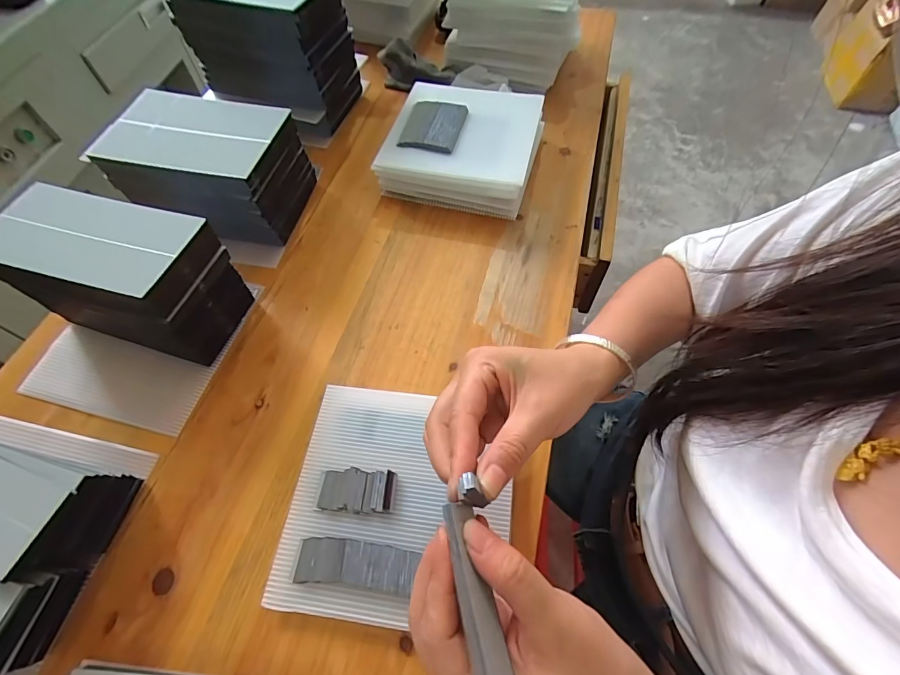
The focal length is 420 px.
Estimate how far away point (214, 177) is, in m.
0.386
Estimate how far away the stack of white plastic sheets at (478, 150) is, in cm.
48.7
